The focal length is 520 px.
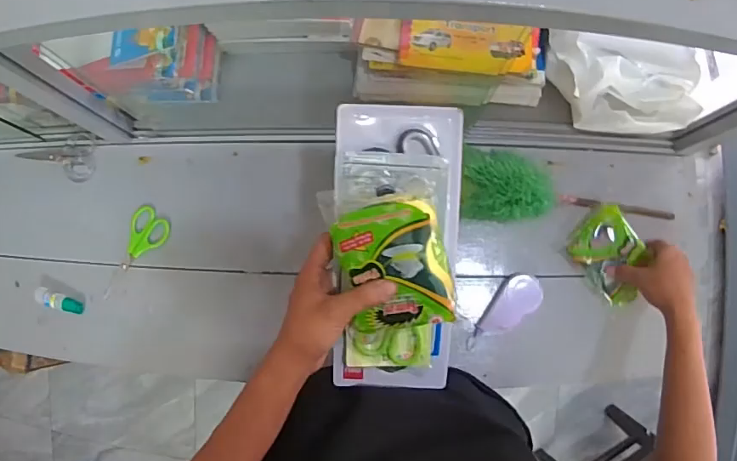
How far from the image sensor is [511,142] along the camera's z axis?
0.613 m

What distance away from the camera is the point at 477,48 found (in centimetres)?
55.1

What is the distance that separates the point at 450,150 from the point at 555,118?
0.870 ft

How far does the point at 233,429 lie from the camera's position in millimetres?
381

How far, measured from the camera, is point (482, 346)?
128.1 centimetres

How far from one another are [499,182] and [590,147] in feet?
0.505

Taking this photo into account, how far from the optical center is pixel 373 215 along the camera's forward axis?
0.380 meters

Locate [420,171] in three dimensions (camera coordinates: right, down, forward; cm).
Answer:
(4.2, -4.7, 41.6)

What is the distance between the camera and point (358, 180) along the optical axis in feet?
1.367

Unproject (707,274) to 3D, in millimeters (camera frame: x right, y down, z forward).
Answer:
(1108, 154, 1446)

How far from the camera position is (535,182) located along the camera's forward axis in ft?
1.883

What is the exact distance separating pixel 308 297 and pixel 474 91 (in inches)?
12.85

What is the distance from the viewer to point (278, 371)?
39.2 cm

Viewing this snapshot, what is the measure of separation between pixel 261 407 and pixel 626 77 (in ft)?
1.871

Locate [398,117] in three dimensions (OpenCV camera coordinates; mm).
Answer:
(24, -92, 420)

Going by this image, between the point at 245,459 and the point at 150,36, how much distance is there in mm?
408

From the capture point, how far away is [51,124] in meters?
0.633
